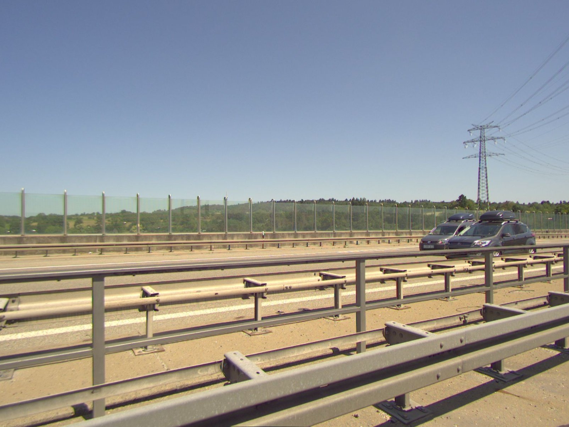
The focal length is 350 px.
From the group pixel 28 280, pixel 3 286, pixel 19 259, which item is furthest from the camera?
pixel 19 259

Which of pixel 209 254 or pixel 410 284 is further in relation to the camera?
pixel 209 254

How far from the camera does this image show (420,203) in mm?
37054

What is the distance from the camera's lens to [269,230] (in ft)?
88.5

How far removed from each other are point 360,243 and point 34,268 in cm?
2301

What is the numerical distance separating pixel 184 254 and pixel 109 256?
387 centimetres

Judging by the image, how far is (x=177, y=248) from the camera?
22303 millimetres

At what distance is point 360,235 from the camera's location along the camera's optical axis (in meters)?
30.4

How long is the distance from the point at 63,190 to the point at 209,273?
45.1 ft

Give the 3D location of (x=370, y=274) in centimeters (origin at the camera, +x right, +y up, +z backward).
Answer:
(132, -89, -542)

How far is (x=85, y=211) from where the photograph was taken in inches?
793

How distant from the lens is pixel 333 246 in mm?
25777

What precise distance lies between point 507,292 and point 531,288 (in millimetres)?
774

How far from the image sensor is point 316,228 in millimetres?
29367

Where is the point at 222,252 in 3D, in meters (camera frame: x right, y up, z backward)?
(-3.77, -2.25, -20.99)

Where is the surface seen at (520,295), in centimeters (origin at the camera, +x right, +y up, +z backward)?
(435, -145, -665)

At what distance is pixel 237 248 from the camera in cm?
2340

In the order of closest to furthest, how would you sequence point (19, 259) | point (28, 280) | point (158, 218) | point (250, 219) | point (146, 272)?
point (28, 280) → point (146, 272) → point (19, 259) → point (250, 219) → point (158, 218)

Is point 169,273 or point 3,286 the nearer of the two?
point 3,286

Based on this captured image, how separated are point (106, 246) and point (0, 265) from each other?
262 inches

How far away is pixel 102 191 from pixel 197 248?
6.65 m

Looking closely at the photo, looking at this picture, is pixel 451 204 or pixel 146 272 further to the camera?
pixel 451 204

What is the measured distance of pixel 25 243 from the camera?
17.5m
